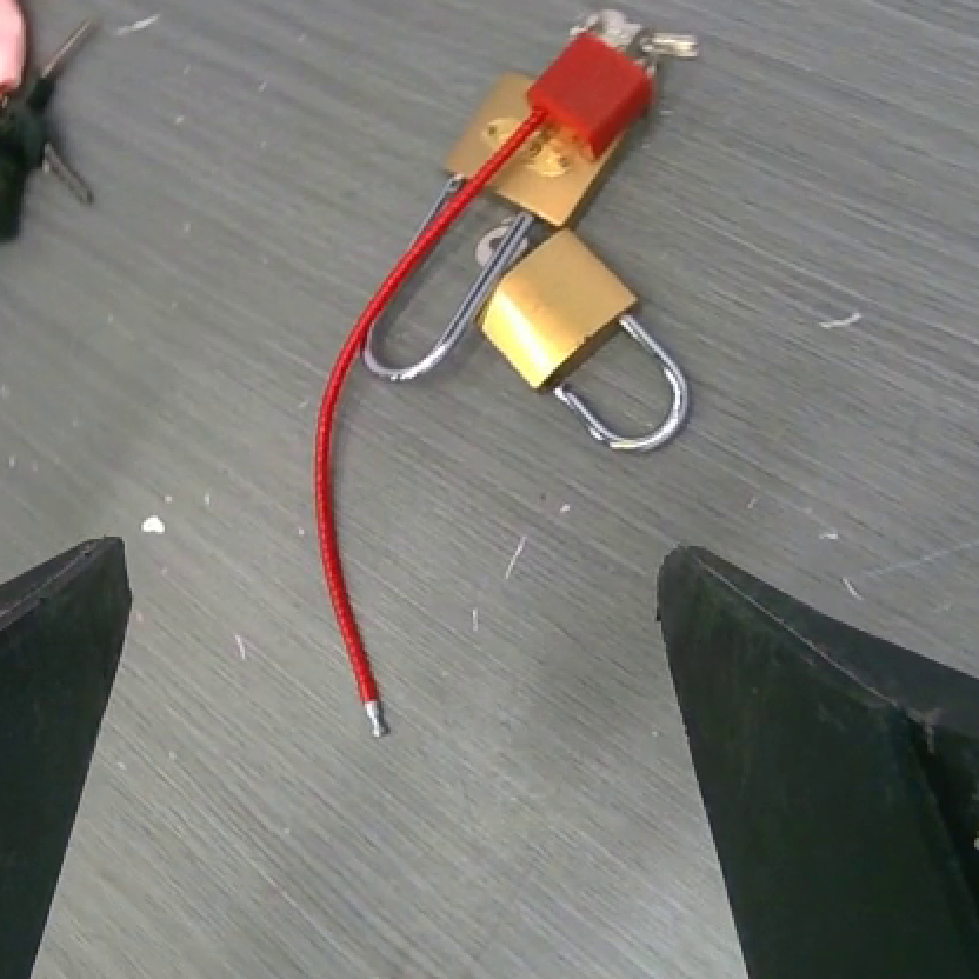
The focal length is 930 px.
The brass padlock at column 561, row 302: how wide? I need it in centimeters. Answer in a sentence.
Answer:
The span of the brass padlock at column 561, row 302 from edge to edge is 3.9 centimetres.
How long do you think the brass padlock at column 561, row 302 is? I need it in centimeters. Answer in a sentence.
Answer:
Tip to tip, the brass padlock at column 561, row 302 measures about 8.2 centimetres.
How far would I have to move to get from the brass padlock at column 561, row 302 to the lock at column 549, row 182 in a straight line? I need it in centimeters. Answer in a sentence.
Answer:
distance from the brass padlock at column 561, row 302 to the lock at column 549, row 182 is roughly 4.8 centimetres
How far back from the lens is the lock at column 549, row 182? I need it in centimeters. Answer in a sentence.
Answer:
In this image, the depth of the lock at column 549, row 182 is roughly 33.8 centimetres.
